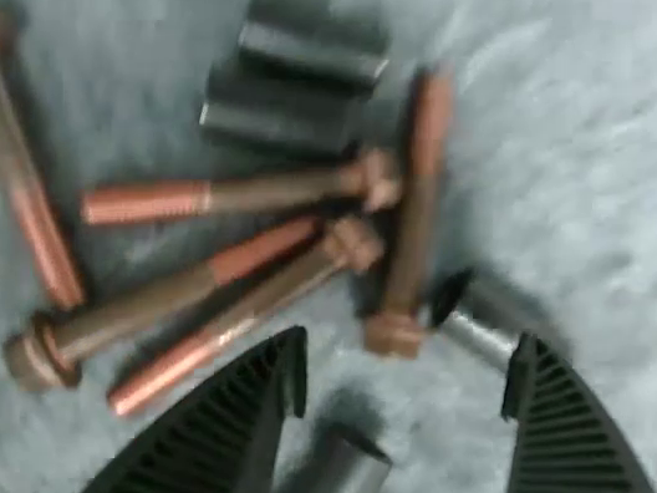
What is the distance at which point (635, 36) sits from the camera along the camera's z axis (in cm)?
15.5

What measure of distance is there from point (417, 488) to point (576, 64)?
0.398ft

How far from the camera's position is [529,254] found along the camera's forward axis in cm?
14.9

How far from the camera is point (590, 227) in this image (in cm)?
15.2

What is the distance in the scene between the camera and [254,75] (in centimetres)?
14.0

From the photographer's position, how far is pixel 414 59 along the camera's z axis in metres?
0.146

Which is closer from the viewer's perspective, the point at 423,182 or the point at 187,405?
the point at 187,405

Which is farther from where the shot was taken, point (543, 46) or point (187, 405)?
point (543, 46)

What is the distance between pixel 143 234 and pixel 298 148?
4.2 cm

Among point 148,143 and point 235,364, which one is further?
point 148,143

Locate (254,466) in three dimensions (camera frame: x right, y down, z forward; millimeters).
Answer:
(-12, 36, 94)

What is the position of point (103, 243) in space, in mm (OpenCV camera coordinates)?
(-53, -1, 135)

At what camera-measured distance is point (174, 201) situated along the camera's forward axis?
0.133m

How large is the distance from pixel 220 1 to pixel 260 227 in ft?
0.186

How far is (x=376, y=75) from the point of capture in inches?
5.27

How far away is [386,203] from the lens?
5.35 inches

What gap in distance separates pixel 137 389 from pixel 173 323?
17 millimetres

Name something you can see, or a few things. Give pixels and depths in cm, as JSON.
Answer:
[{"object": "copper-coloured metal bolts", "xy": [223, 196], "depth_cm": 13.5}]
